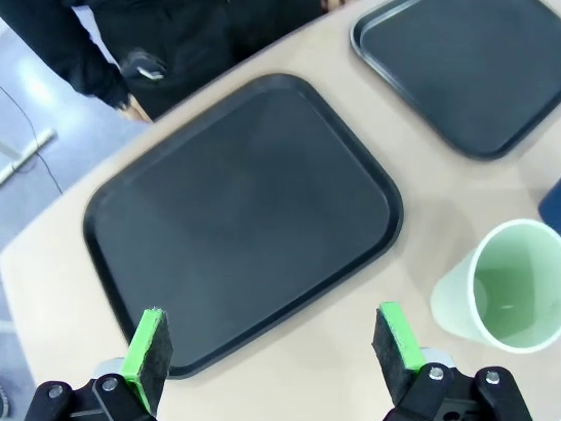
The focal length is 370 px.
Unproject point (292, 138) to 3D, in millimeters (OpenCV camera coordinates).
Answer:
(15, -85, 433)

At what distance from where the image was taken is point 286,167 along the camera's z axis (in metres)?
0.42

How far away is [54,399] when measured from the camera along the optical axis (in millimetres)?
78

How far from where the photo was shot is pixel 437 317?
1.110ft

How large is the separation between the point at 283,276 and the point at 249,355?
0.09 m

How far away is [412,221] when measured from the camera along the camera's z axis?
38.5 cm

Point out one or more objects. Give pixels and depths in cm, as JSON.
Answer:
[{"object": "mint tumbler", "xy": [509, 286], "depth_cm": 29.9}]

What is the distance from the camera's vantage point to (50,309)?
0.43 meters

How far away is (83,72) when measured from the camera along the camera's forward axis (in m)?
0.50

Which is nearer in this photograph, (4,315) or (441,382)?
(441,382)

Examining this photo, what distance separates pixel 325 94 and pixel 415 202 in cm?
17.3

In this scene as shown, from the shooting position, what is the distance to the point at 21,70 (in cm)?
196.5

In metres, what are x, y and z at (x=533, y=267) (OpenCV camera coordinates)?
(0.202, 0.045, 0.246)

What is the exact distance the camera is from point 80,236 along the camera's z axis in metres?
0.45

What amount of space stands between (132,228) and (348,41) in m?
0.38

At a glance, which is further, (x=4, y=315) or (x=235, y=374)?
(x=4, y=315)

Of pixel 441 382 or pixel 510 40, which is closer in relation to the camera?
pixel 441 382

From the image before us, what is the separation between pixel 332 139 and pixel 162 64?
0.943ft
